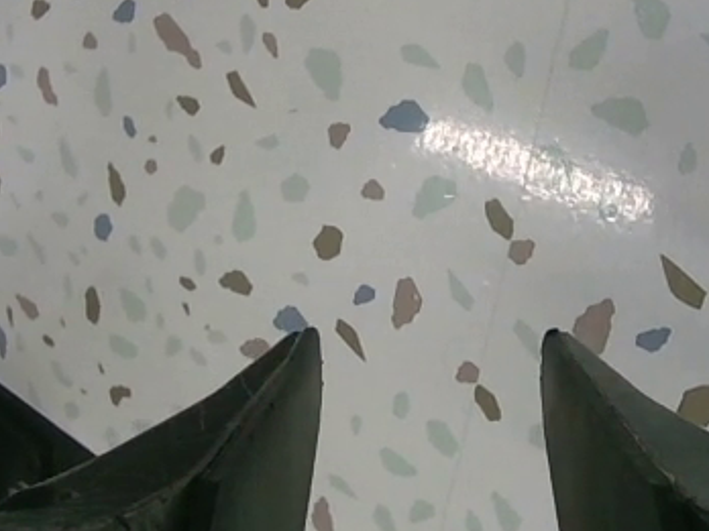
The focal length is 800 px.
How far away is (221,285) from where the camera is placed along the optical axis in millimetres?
351

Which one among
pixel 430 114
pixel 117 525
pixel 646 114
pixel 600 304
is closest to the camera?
pixel 117 525

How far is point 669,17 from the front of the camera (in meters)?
0.209

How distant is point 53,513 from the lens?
68 millimetres

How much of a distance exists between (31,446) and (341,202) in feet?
0.911

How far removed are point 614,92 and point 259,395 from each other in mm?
159

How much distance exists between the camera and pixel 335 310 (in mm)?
313

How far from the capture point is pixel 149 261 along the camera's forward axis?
378mm

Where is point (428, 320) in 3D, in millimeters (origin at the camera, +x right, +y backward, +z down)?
(27, -286, 20)

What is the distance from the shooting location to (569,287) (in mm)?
248

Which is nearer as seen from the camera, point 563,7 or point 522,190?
point 563,7

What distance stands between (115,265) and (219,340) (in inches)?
2.88

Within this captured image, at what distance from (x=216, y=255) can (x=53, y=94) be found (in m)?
0.123

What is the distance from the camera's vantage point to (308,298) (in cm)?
32.0

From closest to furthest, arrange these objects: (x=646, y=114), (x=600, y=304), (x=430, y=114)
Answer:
(x=646, y=114) < (x=600, y=304) < (x=430, y=114)

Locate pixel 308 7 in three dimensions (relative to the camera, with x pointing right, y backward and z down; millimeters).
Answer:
(-16, -285, -92)

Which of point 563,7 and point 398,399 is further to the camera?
point 398,399

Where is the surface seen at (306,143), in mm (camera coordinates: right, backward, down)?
(-17, -302, -46)

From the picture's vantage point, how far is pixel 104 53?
1.187ft

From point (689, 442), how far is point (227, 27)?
0.868 ft

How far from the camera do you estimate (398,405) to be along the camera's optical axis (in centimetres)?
30.5

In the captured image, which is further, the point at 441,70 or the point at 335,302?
the point at 335,302

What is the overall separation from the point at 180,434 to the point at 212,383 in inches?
11.04
